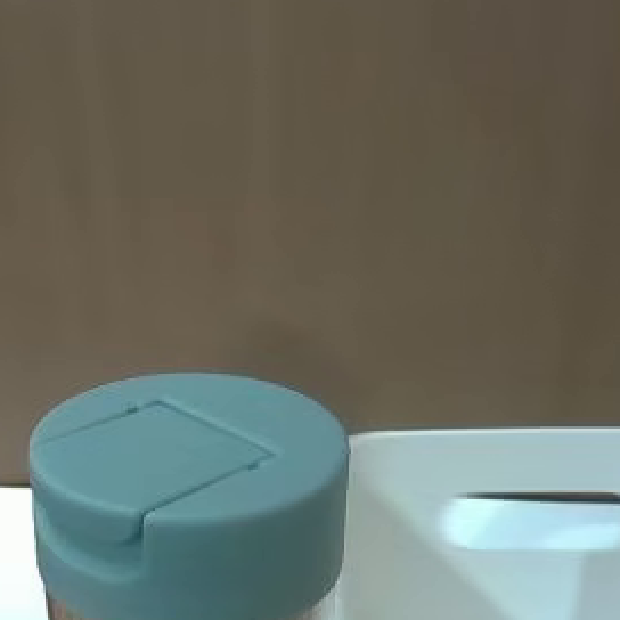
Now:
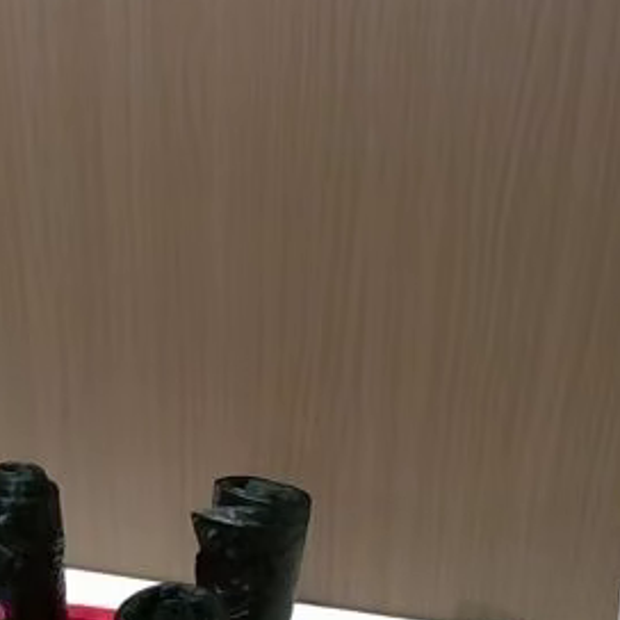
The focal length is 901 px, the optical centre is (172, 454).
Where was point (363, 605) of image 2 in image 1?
hidden
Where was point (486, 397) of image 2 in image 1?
[189, 227]
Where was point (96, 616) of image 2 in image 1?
out of view
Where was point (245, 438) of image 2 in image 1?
out of view
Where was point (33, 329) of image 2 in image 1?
out of view
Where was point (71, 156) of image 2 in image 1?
out of view
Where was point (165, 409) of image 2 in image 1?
out of view
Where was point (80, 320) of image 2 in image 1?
out of view
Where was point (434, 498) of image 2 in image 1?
[151, 352]
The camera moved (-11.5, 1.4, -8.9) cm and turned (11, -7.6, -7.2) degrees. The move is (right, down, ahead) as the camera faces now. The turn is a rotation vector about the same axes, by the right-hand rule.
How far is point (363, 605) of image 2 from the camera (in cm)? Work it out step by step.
In image 1: hidden, so can't triangulate
Depth by eye ≈ 62.9 cm
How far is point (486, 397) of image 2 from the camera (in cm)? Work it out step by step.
In image 1: (189, 227)
Lens distortion: small
With the camera's turn undone = (189, 227) rotated by (-11, 7.6, 7.2) degrees = (325, 414)
Parallax in x = 325 − 486 = -161 px
Pixels from centre = 325 − 172 = 153 px
Depth = (focal length × move right − pixels from centre × move ahead) ÷ parallax = (901 × (-11.5) − 153 × (-8.9)) ÷ (-161) = (-10361.5 − (-1361.7)) ÷ (-161) = -8999.8 ÷ (-161) = 55.9 cm
